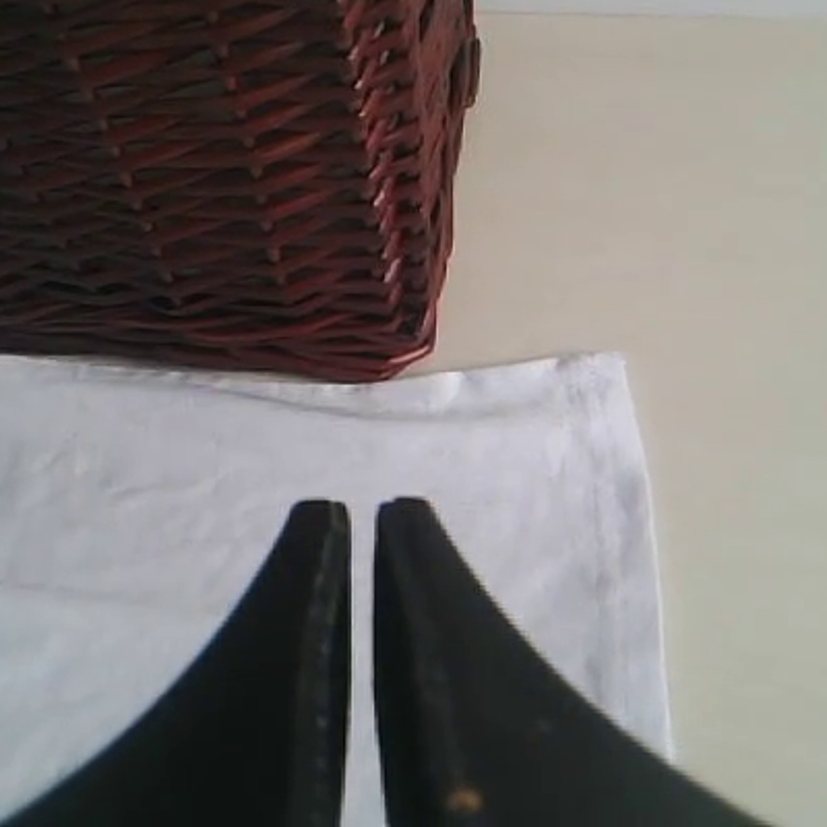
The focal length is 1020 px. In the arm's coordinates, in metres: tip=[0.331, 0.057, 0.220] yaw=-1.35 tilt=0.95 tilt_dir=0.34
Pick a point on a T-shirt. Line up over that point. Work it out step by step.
T-shirt: pixel (112, 515)
Going straight down, the gripper lands at: (465, 823)
Error right in the picture ≈ -0.131 m
Error up in the picture ≈ 0.108 m
Picture right, in the arm's axes = (cos(yaw), sin(yaw)) = (cos(-1.35), sin(-1.35)) = (0.219, -0.976)
Picture up, in the arm's axes = (-sin(yaw), cos(yaw)) = (0.976, 0.219)
Move = error right × picture right + error up × picture up = -0.131 × (0.219, -0.976) + 0.108 × (0.976, 0.219) = (0.077, 0.152) m
New position = tip + move = (0.331, 0.057) + (0.077, 0.152) = (0.408, 0.209) m
Length of the move = √(0.077² + 0.152²) = 0.170 m
Lined up already (within 0.02 m)? 0.170 ≥ 0.02, so no
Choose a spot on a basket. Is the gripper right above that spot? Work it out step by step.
Basket: pixel (89, 85)
Going straight down, the gripper lands at: (465, 823)
Error right in the picture ≈ -0.094 m
Error up in the picture ≈ 0.180 m
Picture right, in the arm's axes = (cos(yaw), sin(yaw)) = (cos(-1.35), sin(-1.35)) = (0.219, -0.976)
Picture up, in the arm's axes = (-sin(yaw), cos(yaw)) = (0.976, 0.219)
Move = error right × picture right + error up × picture up = -0.094 × (0.219, -0.976) + 0.180 × (0.976, 0.219) = (0.155, 0.131) m
New position = tip + move = (0.331, 0.057) + (0.155, 0.131) = (0.486, 0.188) m
Length of the move = √(0.155² + 0.131²) = 0.203 m
Lined up (within 0.02 m)? 0.203 ≥ 0.02, so no
